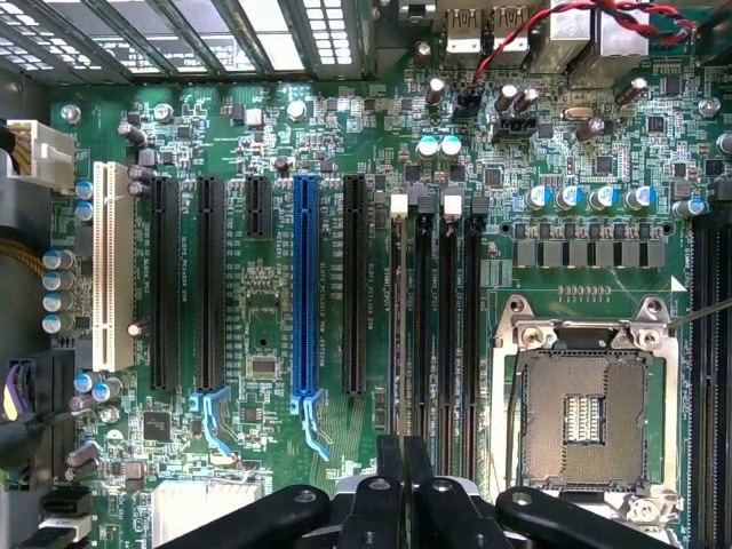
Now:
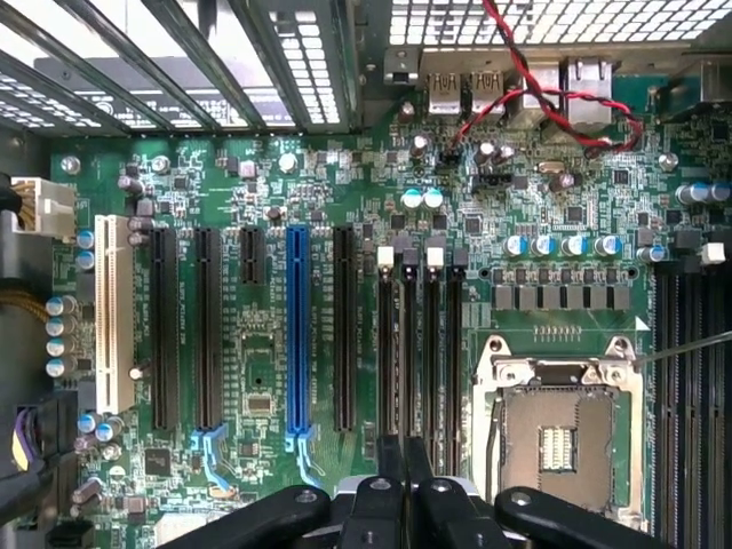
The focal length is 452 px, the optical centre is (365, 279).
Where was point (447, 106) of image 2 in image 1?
[467, 45]
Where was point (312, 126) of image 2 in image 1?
[323, 69]
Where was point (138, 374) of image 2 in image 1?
[137, 330]
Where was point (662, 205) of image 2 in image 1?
[702, 154]
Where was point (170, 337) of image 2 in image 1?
[171, 293]
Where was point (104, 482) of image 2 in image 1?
[101, 446]
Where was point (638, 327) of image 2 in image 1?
[674, 288]
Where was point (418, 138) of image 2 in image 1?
[434, 81]
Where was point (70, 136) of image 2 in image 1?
[70, 84]
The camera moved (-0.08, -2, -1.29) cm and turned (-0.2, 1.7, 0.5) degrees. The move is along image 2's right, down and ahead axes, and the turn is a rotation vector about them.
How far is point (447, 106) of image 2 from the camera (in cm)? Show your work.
Match in image 1: (467, 45)
Lens distortion: small
Without the rotation = (467, 45) rotated by (0.2, -1.7, -0.5) degrees = (451, 44)
Shift in y = 44 - 106 = -62 px
Pixels from centre = 44 - 279 = -235 px
Depth = (focal length * move down - pixels from centre * move ahead) / shift = (452 * (-2) - (-235) * (-1.29)) / (-62) = (-904 - 303.15) / (-62) = -1207.15 / (-62) = 19.5 cm
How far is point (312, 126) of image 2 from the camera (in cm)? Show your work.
Match in image 1: (323, 69)
Lens distortion: small
Without the rotation = (323, 69) rotated by (0.2, -1.7, -0.5) degrees = (308, 67)
Shift in y = 67 - 126 = -59 px
Pixels from centre = 67 - 279 = -212 px
Depth = (focal length * move down - pixels from centre * move ahead) / shift = (452 * (-2) - (-212) * (-1.29)) / (-59) = (-904 - 273.48) / (-59) = -1177.48 / (-59) = 20.0 cm
